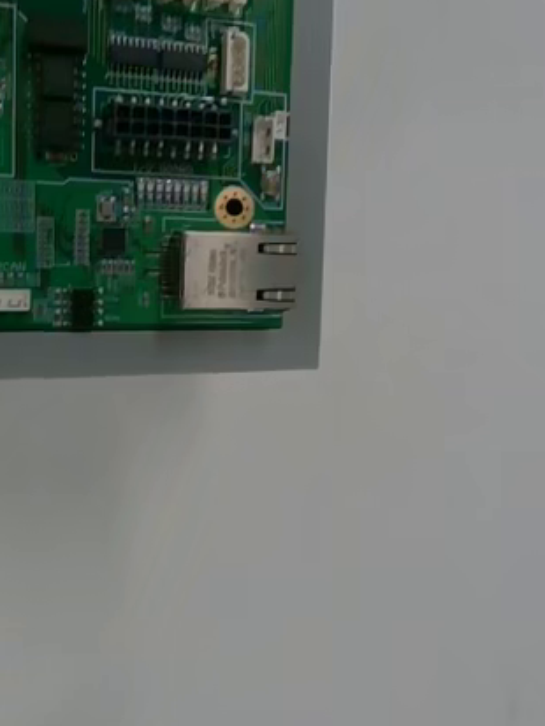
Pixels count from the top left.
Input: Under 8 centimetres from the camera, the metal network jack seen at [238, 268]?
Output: no
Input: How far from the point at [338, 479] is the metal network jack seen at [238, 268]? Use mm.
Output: roughly 190 millimetres
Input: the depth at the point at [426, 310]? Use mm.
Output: It's 325 millimetres away.
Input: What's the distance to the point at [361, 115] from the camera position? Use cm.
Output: About 30.1 centimetres.
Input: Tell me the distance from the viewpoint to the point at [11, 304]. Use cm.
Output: Estimated at 14.8 centimetres.
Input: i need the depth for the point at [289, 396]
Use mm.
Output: Approximately 313 millimetres.
